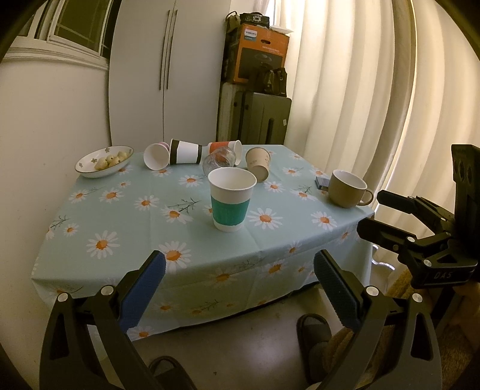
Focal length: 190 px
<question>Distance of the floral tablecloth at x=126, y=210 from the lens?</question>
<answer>32.4 centimeters</answer>
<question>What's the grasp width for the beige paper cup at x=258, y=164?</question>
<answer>5.7 centimeters</answer>
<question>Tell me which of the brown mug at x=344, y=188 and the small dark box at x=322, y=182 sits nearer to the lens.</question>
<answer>the brown mug</answer>
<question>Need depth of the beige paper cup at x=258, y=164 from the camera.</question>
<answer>44.6 centimeters</answer>
